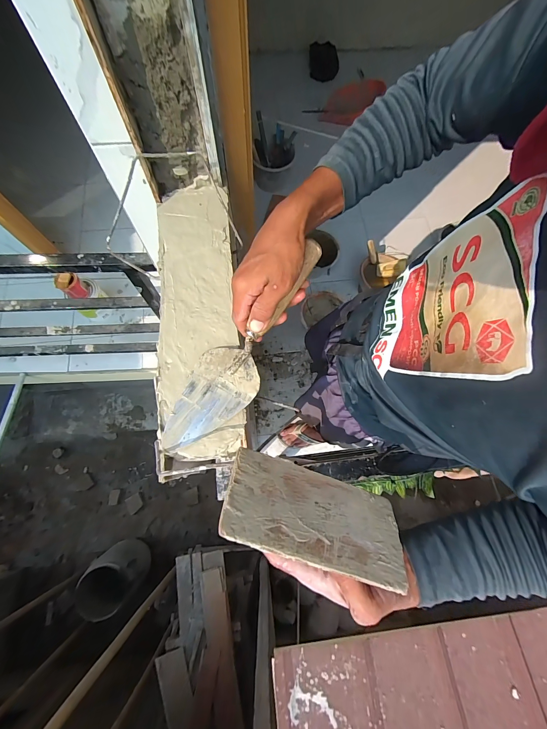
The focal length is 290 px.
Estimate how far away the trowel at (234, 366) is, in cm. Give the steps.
Edges: (314, 239), (169, 455)
Real span: about 33.9 cm
Span in pixels = sqrt((314 - 169)^2 + (455 - 239)^2) = 260 px
Distance from the camera = focal length * real span / span in pixels = 290 * 33.9 / 260 = 37.8 cm
